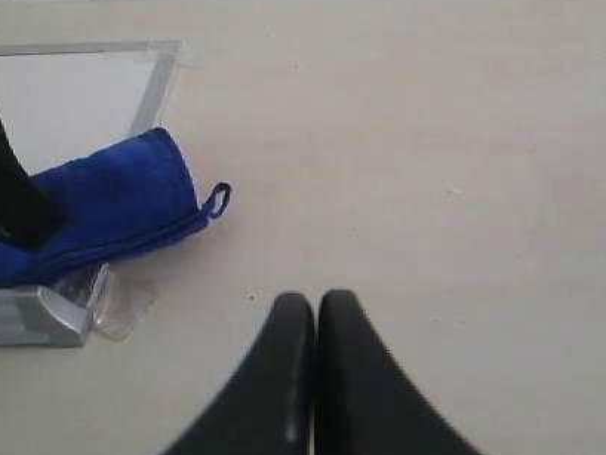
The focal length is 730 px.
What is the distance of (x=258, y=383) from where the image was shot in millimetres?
89

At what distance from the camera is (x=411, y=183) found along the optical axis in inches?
17.02

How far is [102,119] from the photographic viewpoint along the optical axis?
0.511 m

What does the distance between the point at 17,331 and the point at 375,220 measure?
0.190 meters

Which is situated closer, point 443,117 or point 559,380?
point 559,380

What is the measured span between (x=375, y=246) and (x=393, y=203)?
3.7 cm

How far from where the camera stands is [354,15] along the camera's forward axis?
61.8cm

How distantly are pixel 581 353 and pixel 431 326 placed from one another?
66mm

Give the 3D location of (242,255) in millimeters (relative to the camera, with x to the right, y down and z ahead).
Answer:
(-33, 15, 396)

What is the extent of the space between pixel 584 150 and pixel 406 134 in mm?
109

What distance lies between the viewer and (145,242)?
37.2cm

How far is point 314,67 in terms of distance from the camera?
21.75 inches

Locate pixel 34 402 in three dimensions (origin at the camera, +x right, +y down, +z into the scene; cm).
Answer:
(-11.6, 7.5, 33.2)

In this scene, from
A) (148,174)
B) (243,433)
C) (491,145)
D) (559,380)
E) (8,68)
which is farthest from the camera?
(8,68)

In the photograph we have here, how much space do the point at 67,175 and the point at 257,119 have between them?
16.5cm

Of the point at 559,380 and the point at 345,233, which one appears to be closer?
the point at 559,380

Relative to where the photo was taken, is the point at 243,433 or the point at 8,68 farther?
the point at 8,68

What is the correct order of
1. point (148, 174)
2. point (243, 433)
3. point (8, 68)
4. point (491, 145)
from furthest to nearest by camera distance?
point (8, 68) > point (491, 145) > point (148, 174) > point (243, 433)

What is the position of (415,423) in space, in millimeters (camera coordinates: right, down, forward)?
(12, 21, 81)

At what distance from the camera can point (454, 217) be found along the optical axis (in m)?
0.406

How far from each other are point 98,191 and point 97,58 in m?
0.257

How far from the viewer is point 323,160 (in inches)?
17.99

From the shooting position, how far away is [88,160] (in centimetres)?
37.7
